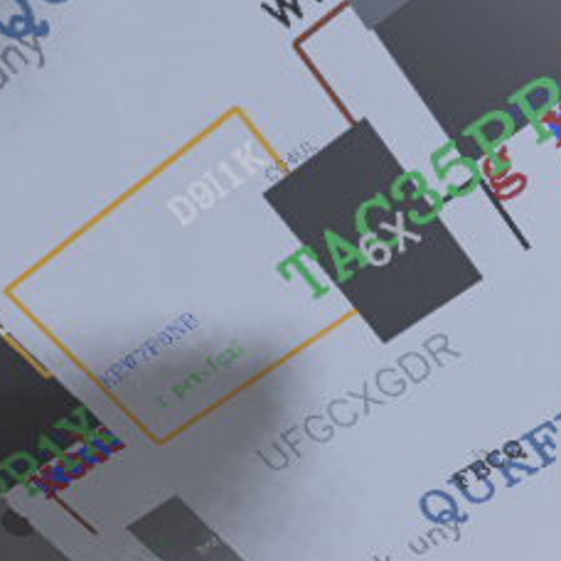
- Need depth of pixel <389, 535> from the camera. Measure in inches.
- 7.7 in
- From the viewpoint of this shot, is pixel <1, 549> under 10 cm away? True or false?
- false
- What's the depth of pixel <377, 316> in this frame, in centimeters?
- 17.6 cm
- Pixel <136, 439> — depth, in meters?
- 0.189 m
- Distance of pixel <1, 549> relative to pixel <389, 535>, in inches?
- 3.1 in
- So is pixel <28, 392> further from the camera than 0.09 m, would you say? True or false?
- true
